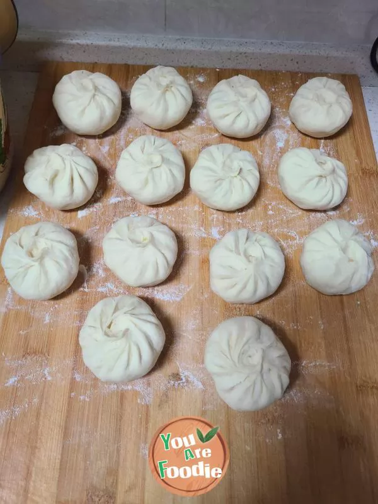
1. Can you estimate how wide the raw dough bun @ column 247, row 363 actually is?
8.3 centimeters
